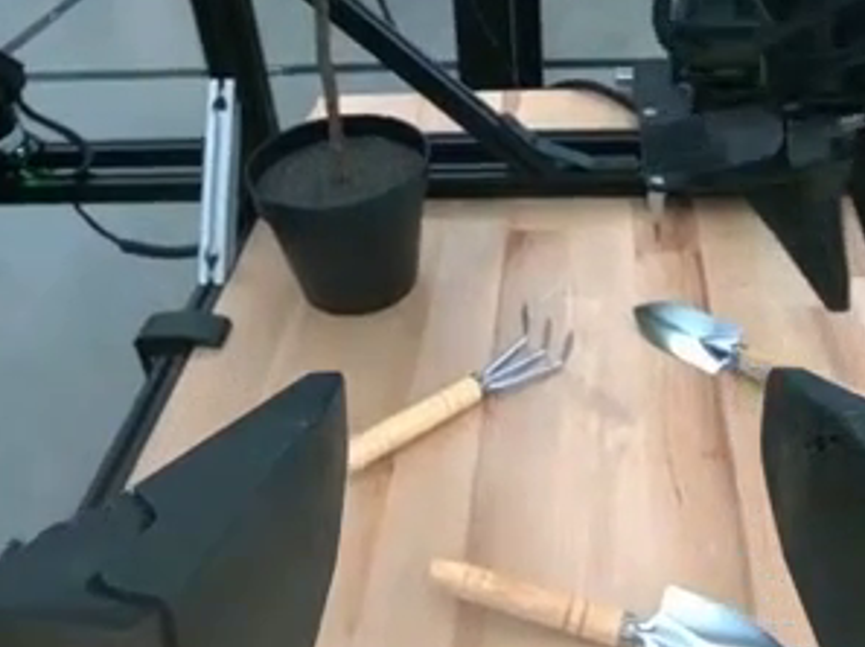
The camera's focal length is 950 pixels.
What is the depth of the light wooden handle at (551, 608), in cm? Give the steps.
Real size: about 8.9 cm
Edges: (432, 573), (622, 630)
Size in pixels = sqrt((622 - 432)^2 + (630 - 573)^2) = 198 px
Depth = focal length * real size / size in pixels = 950 * 8.9 / 198 = 42.7 cm
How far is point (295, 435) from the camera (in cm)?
8.4
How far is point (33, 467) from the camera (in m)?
1.68
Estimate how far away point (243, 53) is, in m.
0.69
